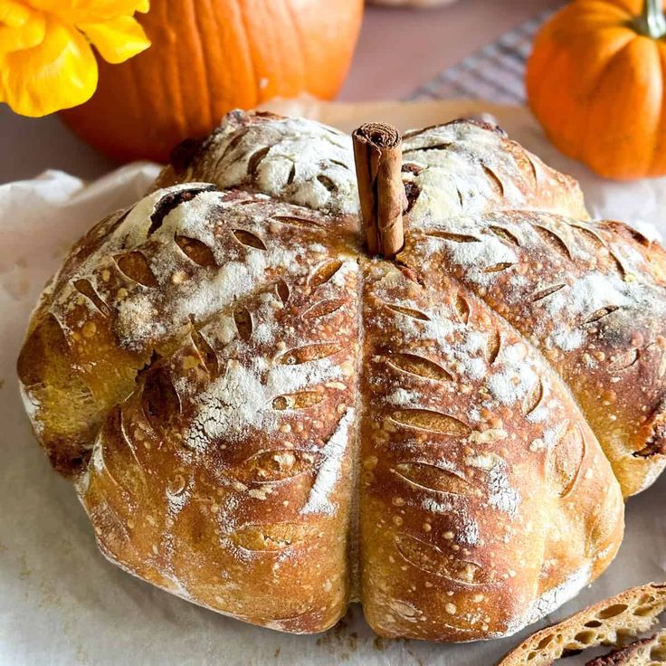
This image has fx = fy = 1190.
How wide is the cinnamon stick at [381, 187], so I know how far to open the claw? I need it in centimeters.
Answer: roughly 1.4 cm
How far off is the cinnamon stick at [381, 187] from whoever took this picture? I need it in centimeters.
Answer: Maybe 38.9 cm.
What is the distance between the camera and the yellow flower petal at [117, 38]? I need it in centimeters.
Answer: Estimated at 43.3 cm.
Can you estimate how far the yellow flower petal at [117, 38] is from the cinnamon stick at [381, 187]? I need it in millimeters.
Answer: Around 120 mm, point to point.
